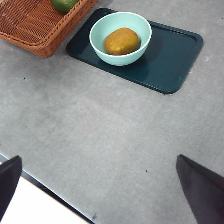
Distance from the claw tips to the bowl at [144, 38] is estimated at 360 millimeters.
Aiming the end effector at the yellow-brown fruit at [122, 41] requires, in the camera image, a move up.
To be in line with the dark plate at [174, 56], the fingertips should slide 156 millimeters to the right.
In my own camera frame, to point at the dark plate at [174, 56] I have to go up.
